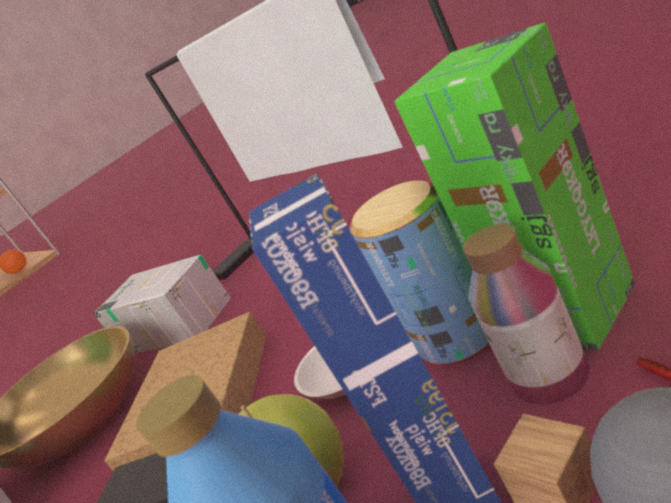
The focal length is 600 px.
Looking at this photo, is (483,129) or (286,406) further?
(286,406)

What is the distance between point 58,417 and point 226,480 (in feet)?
1.724

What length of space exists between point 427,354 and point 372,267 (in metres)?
0.079

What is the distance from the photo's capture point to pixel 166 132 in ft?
8.761

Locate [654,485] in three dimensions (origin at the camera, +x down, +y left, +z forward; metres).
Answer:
(0.090, -0.122, 0.228)

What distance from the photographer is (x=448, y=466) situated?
0.288m

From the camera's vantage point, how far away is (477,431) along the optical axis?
1.203 feet

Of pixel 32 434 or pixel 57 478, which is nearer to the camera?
pixel 57 478

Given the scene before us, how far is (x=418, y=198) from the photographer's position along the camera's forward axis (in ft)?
1.280

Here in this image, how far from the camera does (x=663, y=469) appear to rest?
0.227 m

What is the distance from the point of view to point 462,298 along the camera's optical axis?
15.93 inches

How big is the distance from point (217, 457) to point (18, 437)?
51.9cm

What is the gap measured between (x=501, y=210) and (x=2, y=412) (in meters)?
0.584

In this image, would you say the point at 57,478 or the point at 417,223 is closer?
the point at 417,223

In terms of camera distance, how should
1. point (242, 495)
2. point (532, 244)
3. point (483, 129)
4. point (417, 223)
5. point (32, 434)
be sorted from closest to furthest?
1. point (242, 495)
2. point (483, 129)
3. point (532, 244)
4. point (417, 223)
5. point (32, 434)

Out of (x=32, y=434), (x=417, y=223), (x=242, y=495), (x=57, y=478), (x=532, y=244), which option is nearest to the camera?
(x=242, y=495)

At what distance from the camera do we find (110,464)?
0.486 meters

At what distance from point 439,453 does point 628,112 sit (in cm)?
49.5

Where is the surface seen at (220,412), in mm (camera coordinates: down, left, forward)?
(63, 45, 233)

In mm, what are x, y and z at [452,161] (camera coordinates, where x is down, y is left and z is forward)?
(-53, -69, 351)

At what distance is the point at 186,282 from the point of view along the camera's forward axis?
67.3 cm

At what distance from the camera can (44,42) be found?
2.559 meters

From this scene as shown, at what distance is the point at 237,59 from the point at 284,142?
0.326ft
